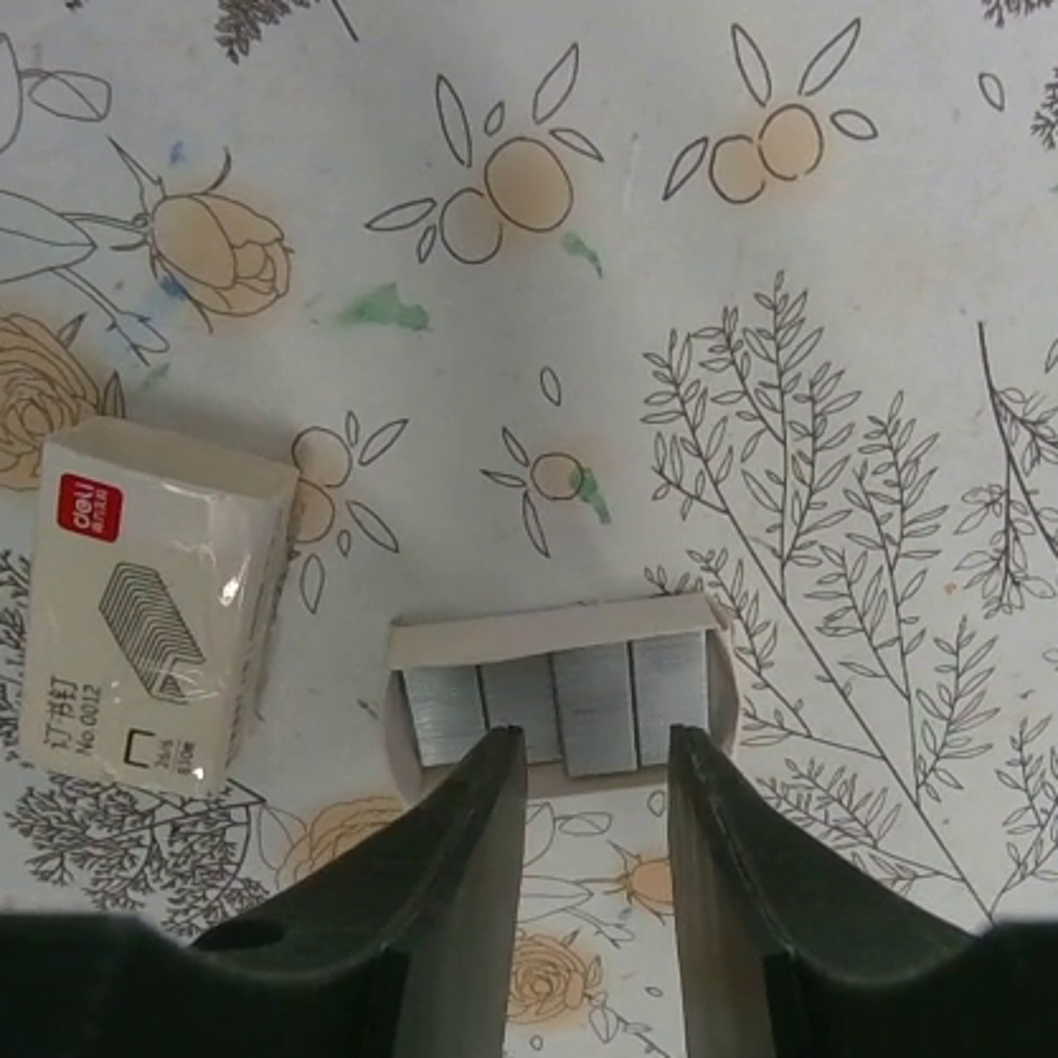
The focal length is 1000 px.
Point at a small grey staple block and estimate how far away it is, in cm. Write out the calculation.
Position in the image: (516, 688)
Edges: (489, 715), (555, 707)
Size in pixels = √((555 − 489)² + (715 − 707)²) = 66 px
Physical size ≈ 1.2 cm
Depth = focal length × physical size / size in pixels = 1000 × 1.2 / 66 = 18.2 cm
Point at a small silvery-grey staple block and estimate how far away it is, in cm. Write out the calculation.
Position in the image: (589, 676)
Edges: (558, 714), (629, 707)
Size in pixels = √((629 − 558)² + (714 − 707)²) = 71 px
Physical size ≈ 1.2 cm
Depth = focal length × physical size / size in pixels = 1000 × 1.2 / 71 = 16.9 cm
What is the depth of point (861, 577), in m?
0.172
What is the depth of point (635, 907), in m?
0.205
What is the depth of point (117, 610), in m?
0.144
